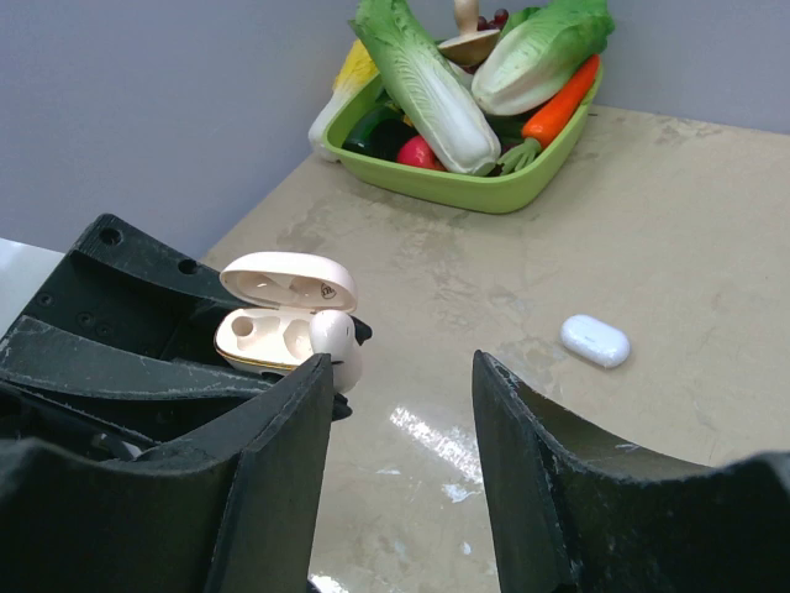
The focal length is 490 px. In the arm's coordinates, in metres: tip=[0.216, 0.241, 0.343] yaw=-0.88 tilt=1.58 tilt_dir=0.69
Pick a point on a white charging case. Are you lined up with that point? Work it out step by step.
White charging case: pixel (289, 287)
Where the gripper would land, going straight down: (524, 575)
Gap right in the picture ≈ -0.039 m
Gap up in the picture ≈ 0.035 m
Picture right, in the arm's axes = (cos(yaw), sin(yaw)) = (cos(-0.88), sin(-0.88)) = (0.637, -0.771)
Picture up, in the arm's axes = (-sin(yaw), cos(yaw)) = (0.771, 0.637)
Move = gap right · picture right + gap up · picture up = -0.039 · (0.637, -0.771) + 0.035 · (0.771, 0.637) = (0.002, 0.052) m
New position = tip + move = (0.216, 0.241) + (0.002, 0.052) = (0.218, 0.293) m
Distance to move = √(0.002² + 0.052²) = 0.052 m
Lined up (within 0.02 m)? 0.052 ≥ 0.02, so no
